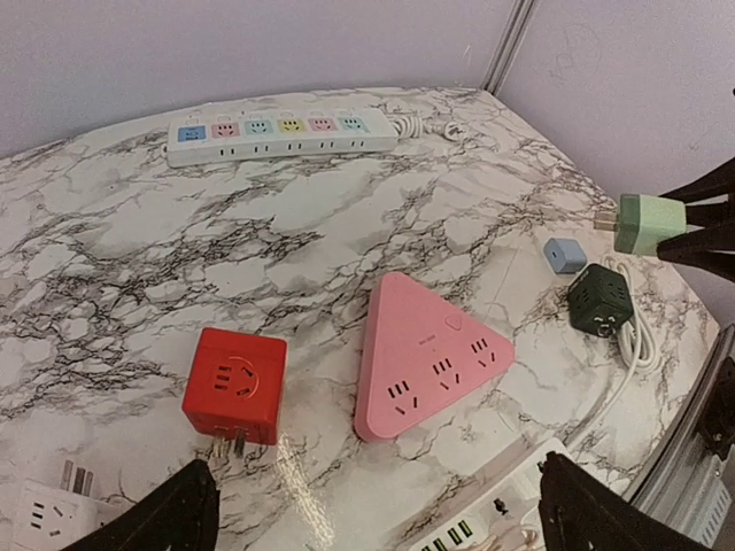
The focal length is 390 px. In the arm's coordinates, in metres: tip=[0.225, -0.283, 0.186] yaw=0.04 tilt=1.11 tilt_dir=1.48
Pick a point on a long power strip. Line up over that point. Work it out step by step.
Long power strip: at (258, 134)
Where the gripper would land: (317, 520)
Offset right in the image ≈ -0.106 m
Offset up in the image ≈ 0.395 m
Image right, in the arm's axes = (cos(yaw), sin(yaw)) = (cos(0.04), sin(0.04)) = (0.999, 0.040)
Image up, in the arm's axes = (-sin(yaw), cos(yaw)) = (-0.040, 0.999)
Move = offset right · image right + offset up · image up = -0.106 · (0.999, 0.040) + 0.395 · (-0.040, 0.999) = (-0.122, 0.390) m
Target = tip + move = (0.225, -0.283) + (-0.122, 0.390) = (0.103, 0.107) m
Distance to move = √((-0.122)² + 0.390²) = 0.409 m
Lined up to begin with (within 0.02 m)? 0.409 ≥ 0.02, so no
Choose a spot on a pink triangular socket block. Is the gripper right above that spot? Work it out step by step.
Pink triangular socket block: at (427, 352)
Where the gripper would land: (317, 520)
Offset right in the image ≈ 0.075 m
Offset up in the image ≈ 0.123 m
Image right, in the arm's axes = (cos(yaw), sin(yaw)) = (cos(0.04), sin(0.04)) = (0.999, 0.040)
Image up, in the arm's axes = (-sin(yaw), cos(yaw)) = (-0.040, 0.999)
Move = offset right · image right + offset up · image up = 0.075 · (0.999, 0.040) + 0.123 · (-0.040, 0.999) = (0.070, 0.126) m
Target = tip + move = (0.225, -0.283) + (0.070, 0.126) = (0.295, -0.157) m
Distance to move = √(0.070² + 0.126²) = 0.144 m
Lined up (within 0.02 m)? 0.144 ≥ 0.02, so no
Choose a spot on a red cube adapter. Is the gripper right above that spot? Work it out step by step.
Red cube adapter: at (236, 379)
Where the gripper would land: (317, 520)
Offset right in the image ≈ -0.060 m
Offset up in the image ≈ 0.077 m
Image right, in the arm's axes = (cos(yaw), sin(yaw)) = (cos(0.04), sin(0.04)) = (0.999, 0.040)
Image up, in the arm's axes = (-sin(yaw), cos(yaw)) = (-0.040, 0.999)
Move = offset right · image right + offset up · image up = -0.060 · (0.999, 0.040) + 0.077 · (-0.040, 0.999) = (-0.063, 0.075) m
Target = tip + move = (0.225, -0.283) + (-0.063, 0.075) = (0.162, -0.208) m
Distance to move = √((-0.063)² + 0.075²) = 0.098 m
Lined up (within 0.02 m)? 0.098 ≥ 0.02, so no
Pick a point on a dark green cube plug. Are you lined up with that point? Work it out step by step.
Dark green cube plug: at (601, 304)
Where the gripper would land: (317, 520)
Offset right in the image ≈ 0.276 m
Offset up in the image ≈ 0.187 m
Image right, in the arm's axes = (cos(yaw), sin(yaw)) = (cos(0.04), sin(0.04)) = (0.999, 0.040)
Image up, in the arm's axes = (-sin(yaw), cos(yaw)) = (-0.040, 0.999)
Move = offset right · image right + offset up · image up = 0.276 · (0.999, 0.040) + 0.187 · (-0.040, 0.999) = (0.268, 0.198) m
Target = tip + move = (0.225, -0.283) + (0.268, 0.198) = (0.493, -0.085) m
Distance to move = √(0.268² + 0.198²) = 0.333 m
Lined up (within 0.02 m)? 0.333 ≥ 0.02, so no
